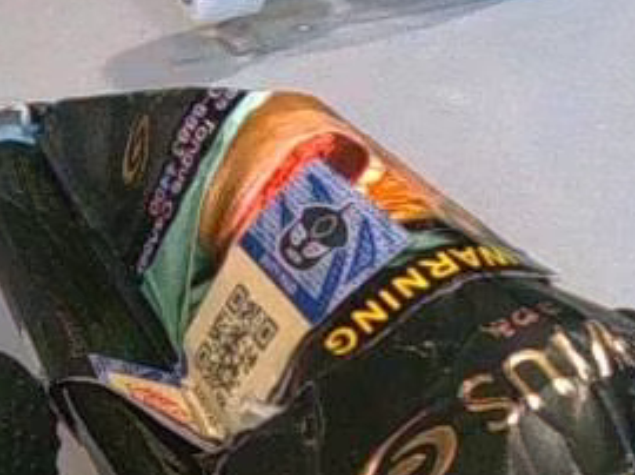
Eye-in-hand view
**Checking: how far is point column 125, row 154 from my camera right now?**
Depth: 119 mm.

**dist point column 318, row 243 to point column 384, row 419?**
Around 26 mm.

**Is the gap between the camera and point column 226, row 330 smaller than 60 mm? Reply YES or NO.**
NO

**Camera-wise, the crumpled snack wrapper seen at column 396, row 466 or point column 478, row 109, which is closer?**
The crumpled snack wrapper seen at column 396, row 466 is closer to the camera.

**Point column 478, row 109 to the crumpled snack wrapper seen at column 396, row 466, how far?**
I'd say 132 mm.

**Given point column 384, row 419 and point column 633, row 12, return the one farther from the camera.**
It would be point column 633, row 12.

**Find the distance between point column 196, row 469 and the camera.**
Its depth is about 88 mm.

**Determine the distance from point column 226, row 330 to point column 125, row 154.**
approx 33 mm

